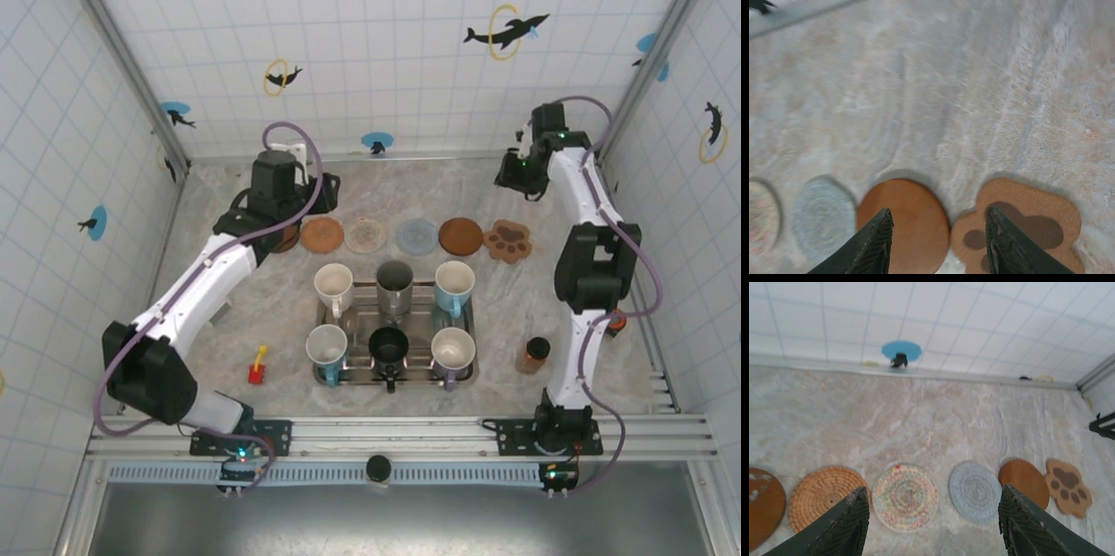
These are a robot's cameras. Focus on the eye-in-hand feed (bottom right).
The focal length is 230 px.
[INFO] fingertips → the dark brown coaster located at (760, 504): 29.8 cm
